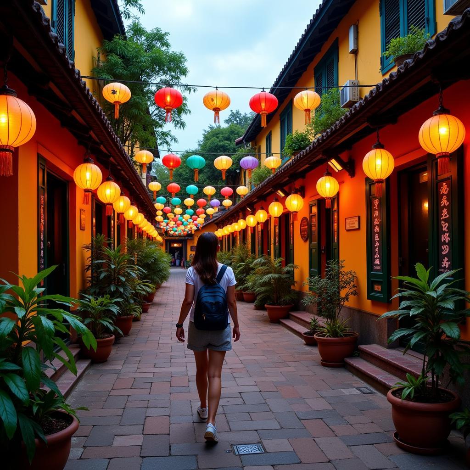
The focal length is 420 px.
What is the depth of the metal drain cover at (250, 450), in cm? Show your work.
Opposite edges: (232, 450), (263, 448)
Actual span ≈ 27.9 cm
Span in pixels = √((263 - 232)² + (450 - 448)²) = 31 px
Distance from the camera = focal length · actual span / span in pixels = 420 · 27.9 / 31 = 378.0 cm
